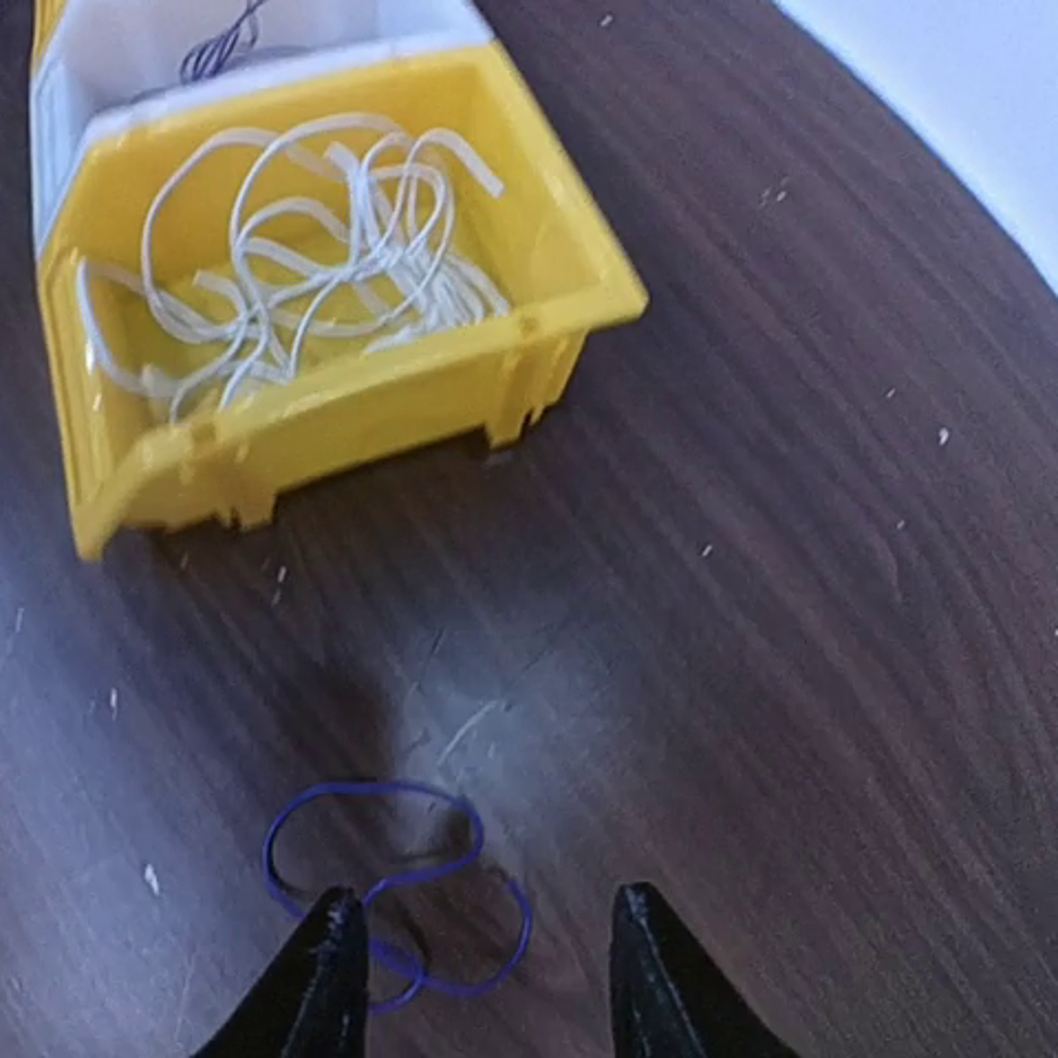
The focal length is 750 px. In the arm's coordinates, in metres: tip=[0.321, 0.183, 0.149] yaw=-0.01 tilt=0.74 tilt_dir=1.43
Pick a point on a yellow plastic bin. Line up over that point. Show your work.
Yellow plastic bin: at (267, 452)
Spot straight below the gripper: (438, 834)
Offset right in the image ≈ -0.049 m
Offset up in the image ≈ 0.106 m
Image right, in the arm's axes = (cos(yaw), sin(yaw)) = (cos(-0.01), sin(-0.01)) = (1.000, -0.010)
Image up, in the arm's axes = (-sin(yaw), cos(yaw)) = (0.010, 1.000)
Move = offset right · image right + offset up · image up = -0.049 · (1.000, -0.010) + 0.106 · (0.010, 1.000) = (-0.048, 0.106) m
Goal = tip + move = (0.321, 0.183) + (-0.048, 0.106) = (0.273, 0.289) m
Distance to move = √((-0.048)² + 0.106²) = 0.116 m
Lined up already (within 0.02 m)? 0.116 ≥ 0.02, so no
